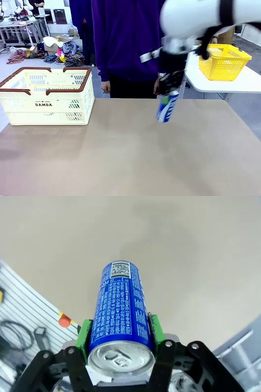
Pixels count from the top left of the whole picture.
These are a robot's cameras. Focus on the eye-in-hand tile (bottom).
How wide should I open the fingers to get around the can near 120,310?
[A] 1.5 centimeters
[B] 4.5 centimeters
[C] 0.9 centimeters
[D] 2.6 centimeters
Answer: [B]
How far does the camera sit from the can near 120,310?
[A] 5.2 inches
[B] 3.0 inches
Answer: [A]
